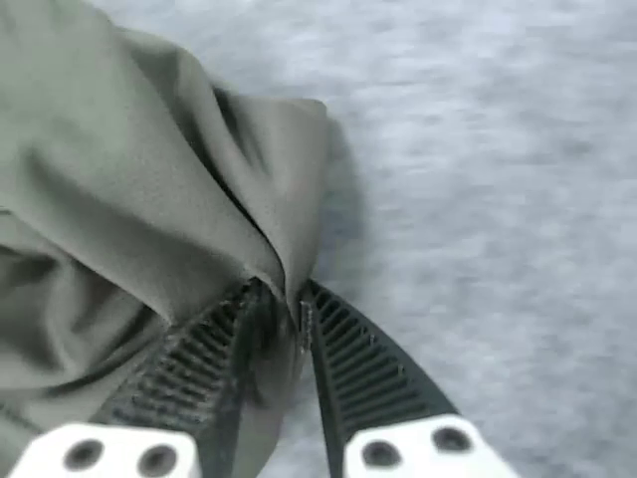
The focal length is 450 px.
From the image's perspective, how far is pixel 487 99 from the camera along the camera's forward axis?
0.459 feet

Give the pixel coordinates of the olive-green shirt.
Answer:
[130,180]

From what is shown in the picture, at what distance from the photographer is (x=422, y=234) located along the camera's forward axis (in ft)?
0.473

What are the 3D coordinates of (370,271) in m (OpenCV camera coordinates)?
(0.019, 0.012, 0.146)

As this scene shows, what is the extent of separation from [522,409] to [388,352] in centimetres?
7.5

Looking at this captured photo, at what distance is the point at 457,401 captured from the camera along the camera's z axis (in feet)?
0.484

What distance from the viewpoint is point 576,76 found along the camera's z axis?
13.8 cm

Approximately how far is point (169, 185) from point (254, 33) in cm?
5.9

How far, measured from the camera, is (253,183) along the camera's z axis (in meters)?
0.123

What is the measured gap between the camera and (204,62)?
146 millimetres

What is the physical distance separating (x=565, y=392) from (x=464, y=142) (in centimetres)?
8.6

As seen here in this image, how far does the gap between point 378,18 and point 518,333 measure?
0.108 metres

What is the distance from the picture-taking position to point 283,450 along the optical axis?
153mm

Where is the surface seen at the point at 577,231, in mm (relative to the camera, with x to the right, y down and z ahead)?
(82, -1, 141)

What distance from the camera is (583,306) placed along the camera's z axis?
14.3cm
